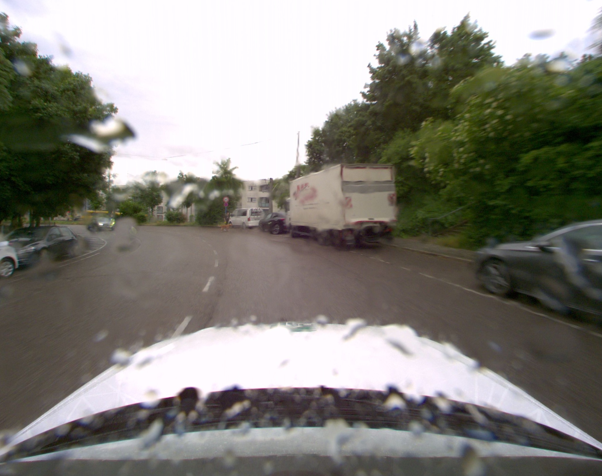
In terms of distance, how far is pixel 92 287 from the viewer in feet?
21.4

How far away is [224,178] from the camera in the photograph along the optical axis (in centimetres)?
3034

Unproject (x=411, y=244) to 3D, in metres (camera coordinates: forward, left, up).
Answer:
(11.97, -4.56, -0.23)

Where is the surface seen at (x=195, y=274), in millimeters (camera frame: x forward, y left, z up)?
(7713, 2938, -984)

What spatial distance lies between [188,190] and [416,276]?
116 feet

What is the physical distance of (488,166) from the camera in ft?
30.6

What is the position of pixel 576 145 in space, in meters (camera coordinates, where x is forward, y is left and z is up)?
(8.99, -8.60, 2.89)

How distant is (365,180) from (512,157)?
4.79 m

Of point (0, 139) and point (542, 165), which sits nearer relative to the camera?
point (542, 165)

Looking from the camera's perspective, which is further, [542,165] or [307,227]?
[307,227]

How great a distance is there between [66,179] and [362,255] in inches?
653

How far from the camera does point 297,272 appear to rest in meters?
7.51

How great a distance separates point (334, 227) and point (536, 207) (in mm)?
6362

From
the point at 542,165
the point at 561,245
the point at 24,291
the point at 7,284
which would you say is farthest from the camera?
the point at 542,165

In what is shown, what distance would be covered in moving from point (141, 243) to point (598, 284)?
777 inches

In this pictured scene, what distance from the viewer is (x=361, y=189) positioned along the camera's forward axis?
11204 millimetres

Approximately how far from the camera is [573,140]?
830 cm

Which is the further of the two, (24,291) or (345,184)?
(345,184)

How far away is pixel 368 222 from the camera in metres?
11.2

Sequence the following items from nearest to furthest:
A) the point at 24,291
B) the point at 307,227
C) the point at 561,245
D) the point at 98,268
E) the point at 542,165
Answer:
the point at 561,245, the point at 24,291, the point at 542,165, the point at 98,268, the point at 307,227

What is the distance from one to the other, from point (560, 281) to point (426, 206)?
1186cm

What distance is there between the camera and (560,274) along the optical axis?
4115 mm

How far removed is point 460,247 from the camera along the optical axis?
36.4ft
